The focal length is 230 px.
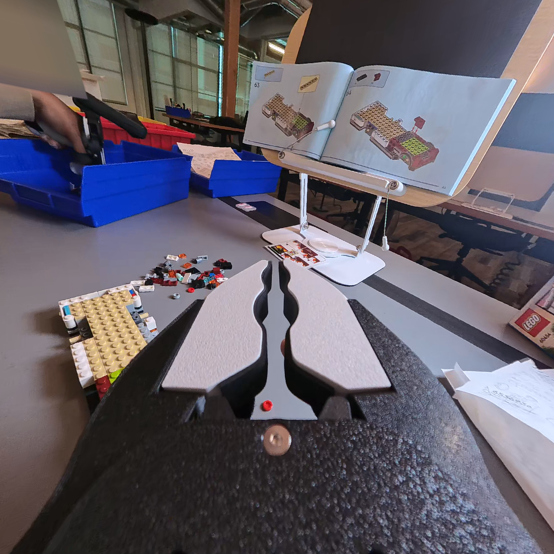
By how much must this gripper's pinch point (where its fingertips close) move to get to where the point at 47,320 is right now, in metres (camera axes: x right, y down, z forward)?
(-0.228, 0.052, 0.087)

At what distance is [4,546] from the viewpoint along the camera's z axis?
0.117 meters

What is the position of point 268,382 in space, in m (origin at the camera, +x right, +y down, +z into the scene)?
(-0.008, 0.098, 0.215)

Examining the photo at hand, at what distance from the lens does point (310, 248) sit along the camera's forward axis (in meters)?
0.461

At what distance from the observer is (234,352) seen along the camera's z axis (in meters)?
0.073

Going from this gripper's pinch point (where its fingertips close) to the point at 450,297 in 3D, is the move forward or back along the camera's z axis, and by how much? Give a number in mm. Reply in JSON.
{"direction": "forward", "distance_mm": 260}

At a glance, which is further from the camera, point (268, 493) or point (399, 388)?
point (399, 388)

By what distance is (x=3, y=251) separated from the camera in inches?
12.18

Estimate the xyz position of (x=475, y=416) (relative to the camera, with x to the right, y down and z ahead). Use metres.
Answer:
(0.170, 0.119, 0.199)

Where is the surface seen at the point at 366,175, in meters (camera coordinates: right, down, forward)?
(0.126, -0.144, 0.328)

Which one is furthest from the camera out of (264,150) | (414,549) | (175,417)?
(264,150)

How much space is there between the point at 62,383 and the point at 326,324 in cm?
22.5

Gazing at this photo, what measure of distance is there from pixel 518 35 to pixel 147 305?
0.507 metres

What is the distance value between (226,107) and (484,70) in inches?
190.38

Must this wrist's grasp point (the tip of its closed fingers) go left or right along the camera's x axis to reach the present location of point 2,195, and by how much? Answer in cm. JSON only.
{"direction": "left", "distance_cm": 53.3}

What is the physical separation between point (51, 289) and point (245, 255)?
256 millimetres

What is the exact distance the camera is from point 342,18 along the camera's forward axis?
0.340 meters

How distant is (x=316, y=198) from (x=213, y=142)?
180.9 cm

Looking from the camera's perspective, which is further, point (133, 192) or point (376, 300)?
point (133, 192)

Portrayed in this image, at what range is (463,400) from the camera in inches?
7.85

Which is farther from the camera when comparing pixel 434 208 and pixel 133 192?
pixel 434 208

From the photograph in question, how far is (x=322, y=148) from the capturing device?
0.363 meters

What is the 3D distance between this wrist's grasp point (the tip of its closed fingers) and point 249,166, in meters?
0.631

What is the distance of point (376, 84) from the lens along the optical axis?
0.313 metres

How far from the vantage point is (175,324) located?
0.083 m

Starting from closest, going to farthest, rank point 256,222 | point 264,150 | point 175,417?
point 175,417, point 264,150, point 256,222

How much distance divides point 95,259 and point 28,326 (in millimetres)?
129
